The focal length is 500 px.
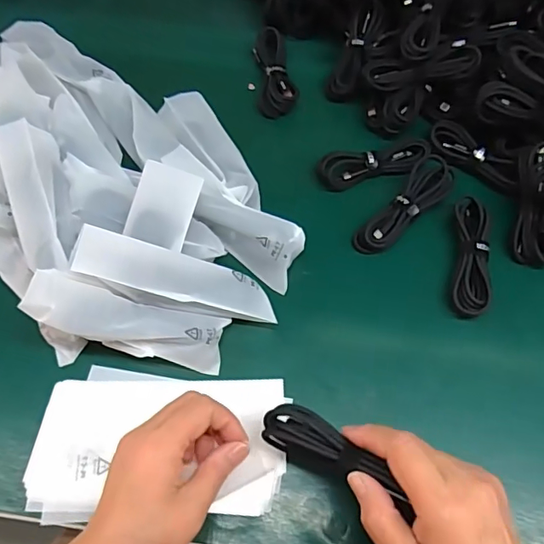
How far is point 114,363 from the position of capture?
15.65 inches

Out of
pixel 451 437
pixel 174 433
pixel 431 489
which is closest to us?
pixel 431 489

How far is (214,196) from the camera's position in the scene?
432 millimetres

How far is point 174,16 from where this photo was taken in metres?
0.622

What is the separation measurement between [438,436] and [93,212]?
0.320m

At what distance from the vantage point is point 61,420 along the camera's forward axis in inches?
14.44

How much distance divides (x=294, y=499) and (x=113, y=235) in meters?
0.228

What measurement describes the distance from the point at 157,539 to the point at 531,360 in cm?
31.9

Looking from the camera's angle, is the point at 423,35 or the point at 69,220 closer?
the point at 69,220

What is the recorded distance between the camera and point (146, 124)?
47.5cm

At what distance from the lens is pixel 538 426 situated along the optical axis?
396mm

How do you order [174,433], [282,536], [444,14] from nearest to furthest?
[174,433]
[282,536]
[444,14]

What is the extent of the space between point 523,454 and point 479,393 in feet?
0.173

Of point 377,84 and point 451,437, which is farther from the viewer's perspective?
point 377,84

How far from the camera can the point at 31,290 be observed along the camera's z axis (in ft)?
1.092

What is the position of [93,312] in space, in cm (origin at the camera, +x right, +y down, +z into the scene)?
(-12.5, 2.8, 35.0)

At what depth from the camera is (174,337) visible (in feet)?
1.205

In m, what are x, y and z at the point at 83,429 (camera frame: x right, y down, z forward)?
(-0.138, 0.115, 0.365)

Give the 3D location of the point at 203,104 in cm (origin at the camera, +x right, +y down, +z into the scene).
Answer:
(-6.9, -16.9, 50.4)

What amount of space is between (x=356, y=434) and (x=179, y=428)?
10.8 centimetres

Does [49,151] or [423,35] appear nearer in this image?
[49,151]

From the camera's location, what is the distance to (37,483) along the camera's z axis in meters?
0.347

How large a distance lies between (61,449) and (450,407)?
0.295 metres
